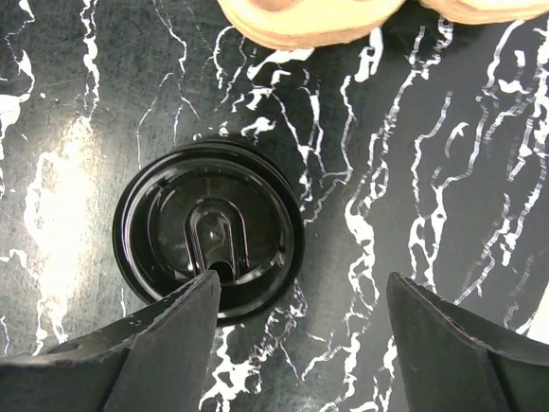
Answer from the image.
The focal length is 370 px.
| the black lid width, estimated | 9 cm |
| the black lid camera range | 19 cm |
